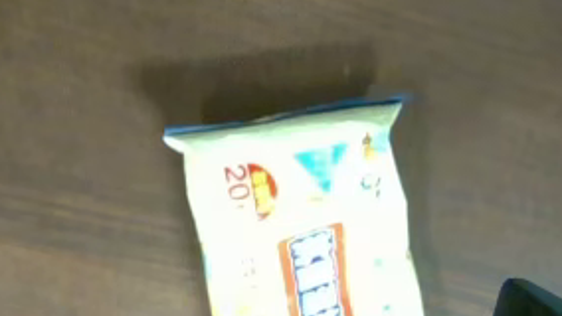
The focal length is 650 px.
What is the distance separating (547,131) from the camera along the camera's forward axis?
0.431 meters

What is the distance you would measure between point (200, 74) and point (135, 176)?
7.2 cm

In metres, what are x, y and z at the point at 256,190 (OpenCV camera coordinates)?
(-0.015, 0.017, 0.350)

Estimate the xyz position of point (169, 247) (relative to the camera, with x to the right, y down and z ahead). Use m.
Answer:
(-0.067, 0.053, 0.383)

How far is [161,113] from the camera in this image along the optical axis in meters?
0.372

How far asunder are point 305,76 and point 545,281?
203 millimetres

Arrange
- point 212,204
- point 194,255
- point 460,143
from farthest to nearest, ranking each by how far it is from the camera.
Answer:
1. point 460,143
2. point 194,255
3. point 212,204

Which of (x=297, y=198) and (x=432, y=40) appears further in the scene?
(x=432, y=40)

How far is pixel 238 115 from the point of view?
383 mm

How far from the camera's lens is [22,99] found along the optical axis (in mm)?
351

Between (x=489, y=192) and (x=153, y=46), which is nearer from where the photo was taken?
(x=153, y=46)

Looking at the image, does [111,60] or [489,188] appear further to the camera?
[489,188]

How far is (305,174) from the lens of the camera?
35.7 centimetres

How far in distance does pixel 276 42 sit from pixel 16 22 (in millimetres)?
152

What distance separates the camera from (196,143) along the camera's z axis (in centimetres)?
33.9

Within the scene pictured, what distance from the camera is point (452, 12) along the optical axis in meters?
0.407

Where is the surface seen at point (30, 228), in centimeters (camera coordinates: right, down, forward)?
(-14.6, 4.1, 36.2)

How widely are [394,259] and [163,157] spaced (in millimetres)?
145

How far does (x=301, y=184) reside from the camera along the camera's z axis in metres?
0.357

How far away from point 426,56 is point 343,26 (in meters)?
0.055

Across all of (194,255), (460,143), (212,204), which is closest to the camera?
(212,204)

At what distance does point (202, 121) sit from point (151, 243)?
0.258 ft

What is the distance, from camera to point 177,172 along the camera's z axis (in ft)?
1.241
